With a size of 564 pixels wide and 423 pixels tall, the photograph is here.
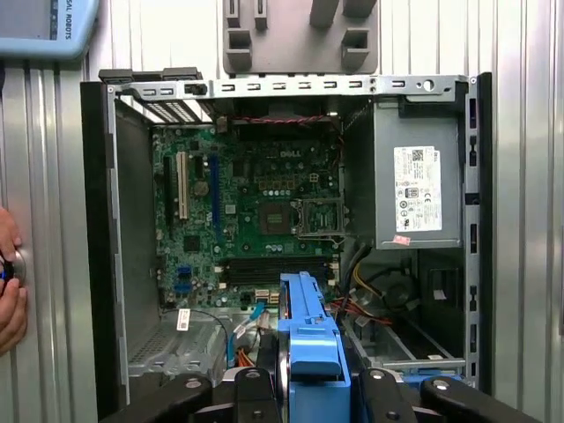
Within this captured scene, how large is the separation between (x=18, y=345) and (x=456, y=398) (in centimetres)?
58.4

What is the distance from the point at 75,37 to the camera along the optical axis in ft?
1.422

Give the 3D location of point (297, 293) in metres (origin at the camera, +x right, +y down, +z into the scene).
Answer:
(0.009, 0.045, 0.202)

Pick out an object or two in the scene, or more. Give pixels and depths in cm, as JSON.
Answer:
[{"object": "green motherboard", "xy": [256, 203], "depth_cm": 45.8}, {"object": "blue rail", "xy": [308, 344], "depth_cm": 12.5}, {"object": "grey power supply box", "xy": [414, 189], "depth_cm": 31.9}]

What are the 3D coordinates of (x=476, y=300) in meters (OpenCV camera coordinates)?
(0.176, 0.077, 0.313)

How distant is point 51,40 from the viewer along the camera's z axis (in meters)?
0.435

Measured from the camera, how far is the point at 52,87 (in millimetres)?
470

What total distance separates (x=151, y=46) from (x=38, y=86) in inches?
6.46

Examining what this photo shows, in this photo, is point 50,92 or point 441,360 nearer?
point 441,360

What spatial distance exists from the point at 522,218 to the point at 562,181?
0.250 feet

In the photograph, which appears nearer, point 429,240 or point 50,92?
point 429,240

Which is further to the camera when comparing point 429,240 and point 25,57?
point 25,57

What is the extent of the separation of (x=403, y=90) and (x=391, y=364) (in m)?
0.246

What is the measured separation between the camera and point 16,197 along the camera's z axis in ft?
1.562

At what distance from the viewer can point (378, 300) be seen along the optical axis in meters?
0.473

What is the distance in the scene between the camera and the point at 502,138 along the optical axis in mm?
478

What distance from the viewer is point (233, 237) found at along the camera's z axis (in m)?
0.460

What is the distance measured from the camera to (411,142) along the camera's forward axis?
31.7 centimetres
